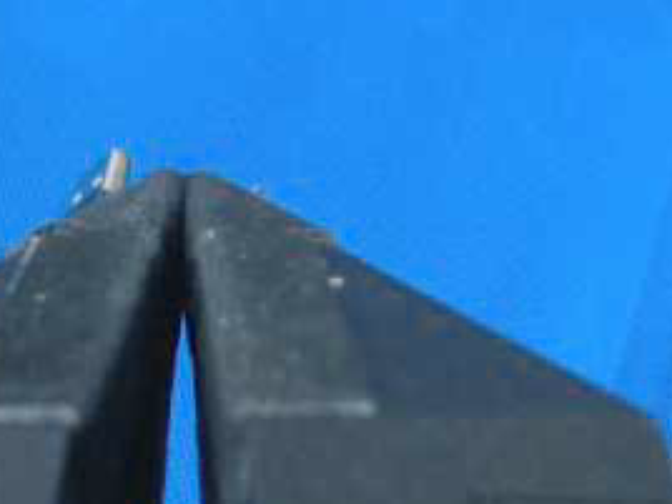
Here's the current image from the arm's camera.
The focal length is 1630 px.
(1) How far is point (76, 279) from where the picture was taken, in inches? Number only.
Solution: 4.4
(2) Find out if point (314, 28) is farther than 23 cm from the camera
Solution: Yes.
